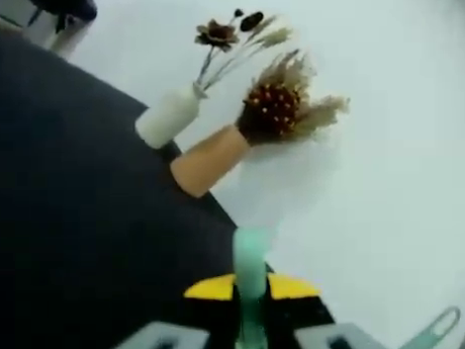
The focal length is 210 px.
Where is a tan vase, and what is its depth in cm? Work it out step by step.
Position in the image: (206, 160)
Opposite edges: (198, 142), (222, 176)
Apparent span = √((222 − 198)² + (176 − 142)²) = 42 px
Real span ≈ 7.4 cm
Distance = focal length × real span ÷ apparent span = 210 × 7.4 ÷ 42 = 37.0 cm
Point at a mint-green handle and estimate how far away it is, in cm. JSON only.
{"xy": [249, 259], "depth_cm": 8.1}
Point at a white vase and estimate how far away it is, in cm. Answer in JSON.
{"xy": [166, 116], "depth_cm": 34.4}
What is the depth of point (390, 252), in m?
0.482
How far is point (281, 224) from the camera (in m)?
0.503
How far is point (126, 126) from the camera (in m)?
0.307
